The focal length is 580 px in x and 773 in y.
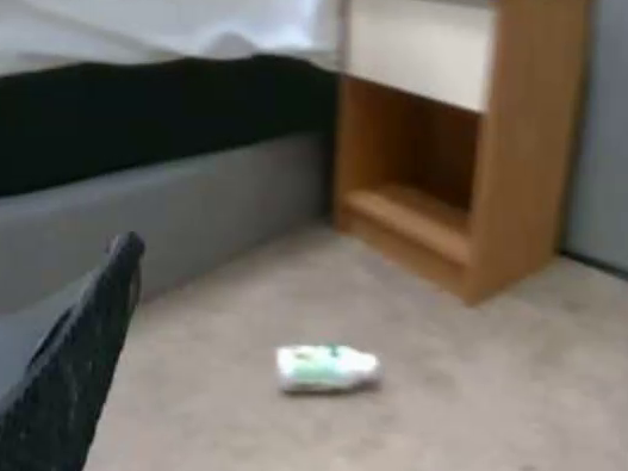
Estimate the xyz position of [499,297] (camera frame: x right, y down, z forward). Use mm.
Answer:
(352, 90, 1082)

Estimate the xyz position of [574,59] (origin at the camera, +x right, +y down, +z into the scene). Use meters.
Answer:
(0.511, -0.259, 1.123)

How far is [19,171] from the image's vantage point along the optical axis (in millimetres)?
853

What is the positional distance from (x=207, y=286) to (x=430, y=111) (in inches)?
26.55

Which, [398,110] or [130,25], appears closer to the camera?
[130,25]

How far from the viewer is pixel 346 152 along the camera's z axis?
1298mm

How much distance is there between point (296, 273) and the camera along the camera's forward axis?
1128 mm

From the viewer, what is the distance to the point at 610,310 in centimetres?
105.5

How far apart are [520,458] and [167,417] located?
0.459 meters

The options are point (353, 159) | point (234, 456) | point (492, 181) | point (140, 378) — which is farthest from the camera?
point (353, 159)

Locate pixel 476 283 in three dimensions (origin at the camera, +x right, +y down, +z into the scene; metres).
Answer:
(0.297, 0.067, 1.050)

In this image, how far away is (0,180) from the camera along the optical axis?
83.7 cm

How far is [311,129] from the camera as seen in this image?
50.46 inches

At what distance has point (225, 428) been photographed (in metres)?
0.746

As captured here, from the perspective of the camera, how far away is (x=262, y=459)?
0.698m

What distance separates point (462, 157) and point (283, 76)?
1.552ft

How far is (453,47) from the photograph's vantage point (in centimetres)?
101.4

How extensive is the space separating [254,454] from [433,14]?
2.168 feet

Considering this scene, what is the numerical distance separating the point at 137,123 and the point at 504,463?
68.5 centimetres

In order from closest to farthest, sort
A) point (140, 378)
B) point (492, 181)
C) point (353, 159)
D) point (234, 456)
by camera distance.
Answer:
point (234, 456) → point (140, 378) → point (492, 181) → point (353, 159)

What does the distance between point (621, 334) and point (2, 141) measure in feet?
3.325

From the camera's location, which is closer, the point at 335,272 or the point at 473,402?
the point at 473,402

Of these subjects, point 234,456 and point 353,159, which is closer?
point 234,456
